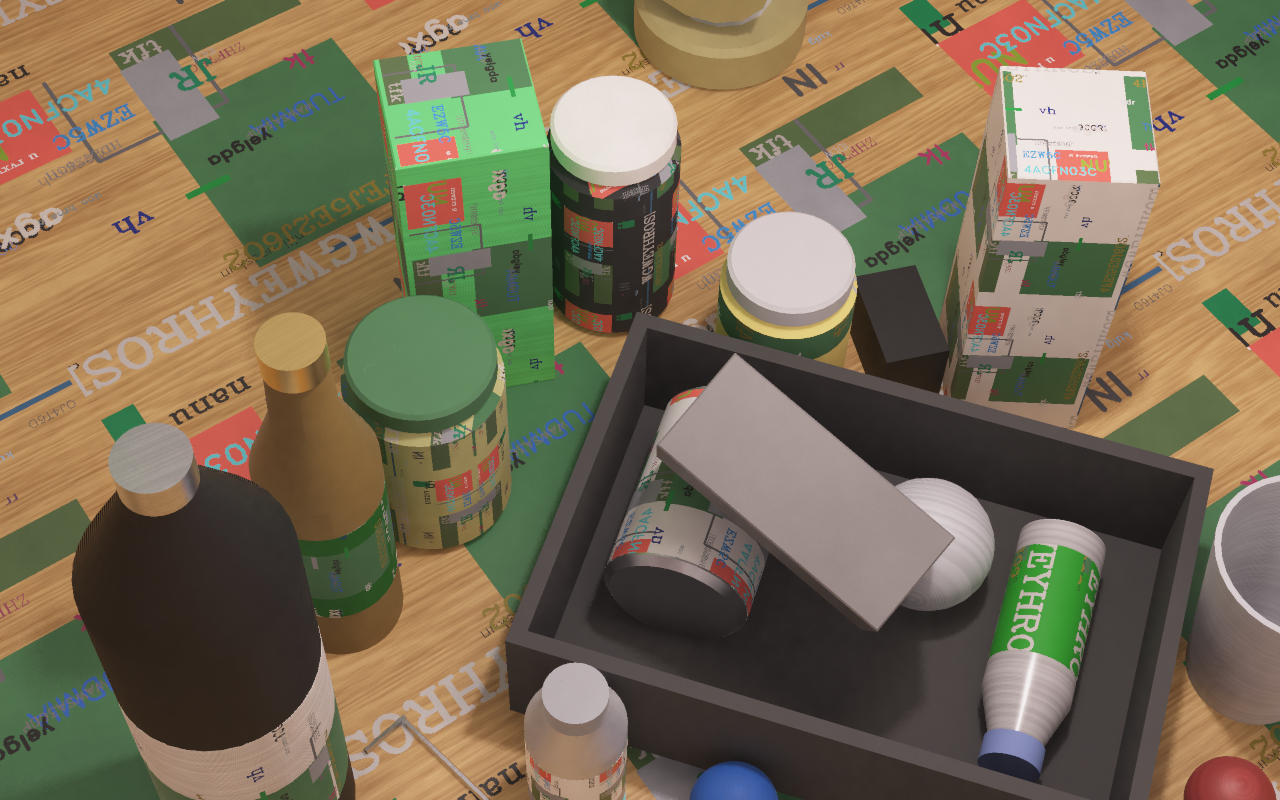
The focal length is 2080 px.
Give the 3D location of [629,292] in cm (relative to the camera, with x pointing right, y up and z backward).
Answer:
(-0.6, 5.8, -112.6)

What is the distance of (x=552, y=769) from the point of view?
0.945 m

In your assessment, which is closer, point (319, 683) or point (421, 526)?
point (319, 683)

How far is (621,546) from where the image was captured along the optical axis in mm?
1016

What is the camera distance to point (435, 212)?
3.289 ft

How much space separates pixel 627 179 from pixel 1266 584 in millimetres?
380

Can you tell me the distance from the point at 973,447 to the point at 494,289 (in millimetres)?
258

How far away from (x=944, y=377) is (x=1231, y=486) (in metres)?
0.163

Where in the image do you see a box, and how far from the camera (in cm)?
[473,192], 99.6 cm

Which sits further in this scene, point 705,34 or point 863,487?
point 705,34

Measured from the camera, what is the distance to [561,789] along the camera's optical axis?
0.960 metres

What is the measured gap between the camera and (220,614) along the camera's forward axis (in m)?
0.782

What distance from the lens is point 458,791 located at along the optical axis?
1.010 meters

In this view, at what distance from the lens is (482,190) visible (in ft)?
3.270

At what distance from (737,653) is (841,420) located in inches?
5.28

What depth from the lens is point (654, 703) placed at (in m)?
0.975

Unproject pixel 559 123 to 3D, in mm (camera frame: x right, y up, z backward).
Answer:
(-41, 140, -1058)
